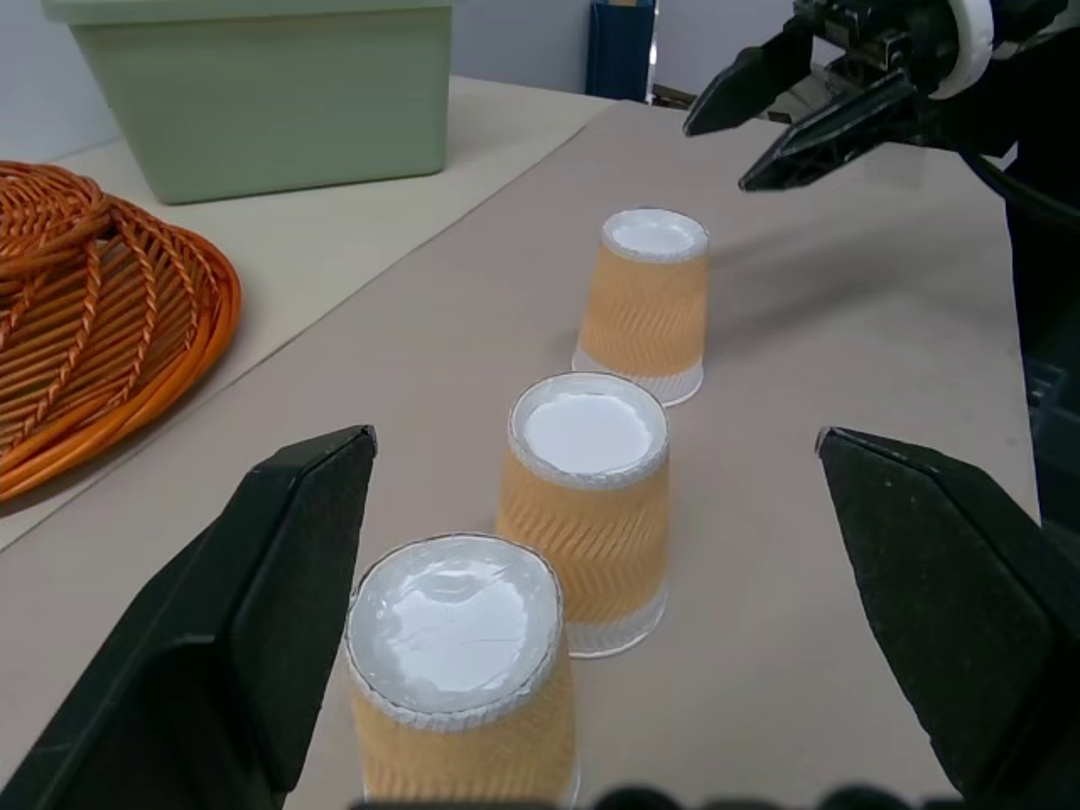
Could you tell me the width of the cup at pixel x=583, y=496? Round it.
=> 6 cm
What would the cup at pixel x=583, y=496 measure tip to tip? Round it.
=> 10 cm
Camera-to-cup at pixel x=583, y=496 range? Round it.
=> 20 cm
